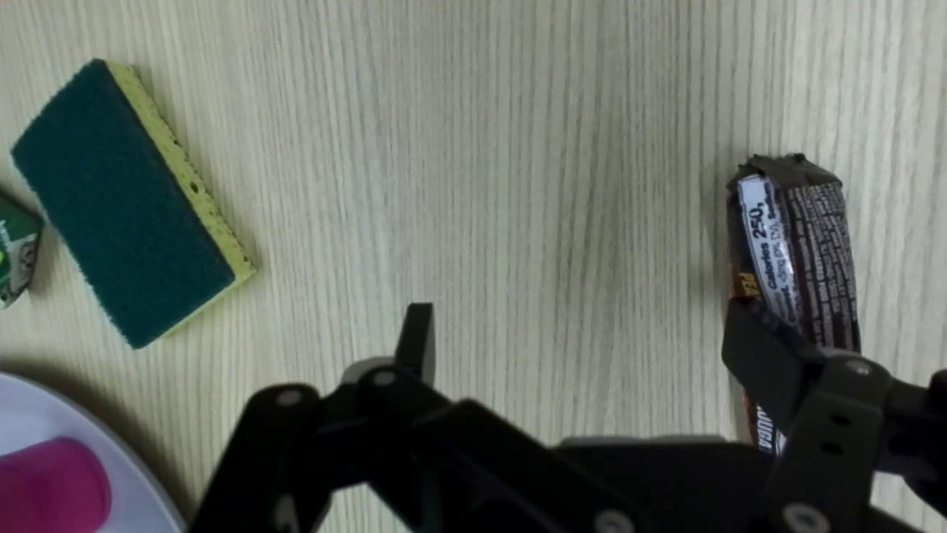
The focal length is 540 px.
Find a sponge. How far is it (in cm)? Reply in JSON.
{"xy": [122, 207], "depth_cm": 23.2}
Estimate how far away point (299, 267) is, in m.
0.23
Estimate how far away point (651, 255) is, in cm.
19.1
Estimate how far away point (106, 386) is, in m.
0.28
